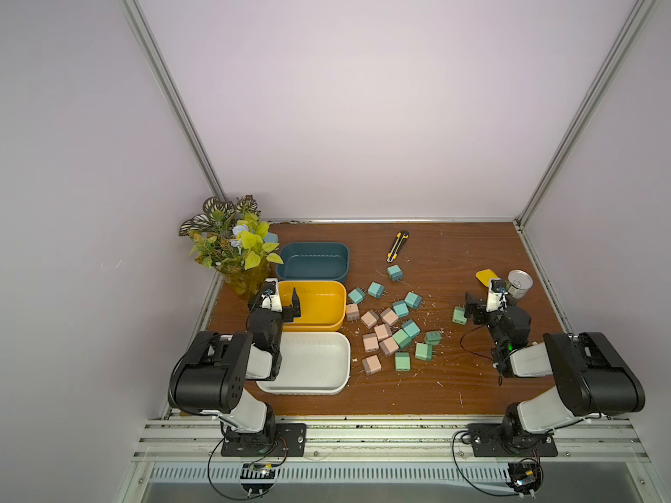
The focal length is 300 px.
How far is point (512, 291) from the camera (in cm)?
97.9
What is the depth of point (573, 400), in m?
0.462
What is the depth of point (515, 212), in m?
1.226
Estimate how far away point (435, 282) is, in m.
1.051
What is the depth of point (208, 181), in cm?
107.4
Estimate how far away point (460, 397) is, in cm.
81.2
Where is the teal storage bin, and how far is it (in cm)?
(300, 260), 110.5 cm
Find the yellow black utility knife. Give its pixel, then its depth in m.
(401, 237), 1.156 m
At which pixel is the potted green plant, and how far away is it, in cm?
(235, 240), 82.6 cm
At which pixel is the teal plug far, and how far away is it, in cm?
(395, 272), 104.4 cm
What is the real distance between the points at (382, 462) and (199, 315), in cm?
72.8
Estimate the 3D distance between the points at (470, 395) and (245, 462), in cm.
59.4
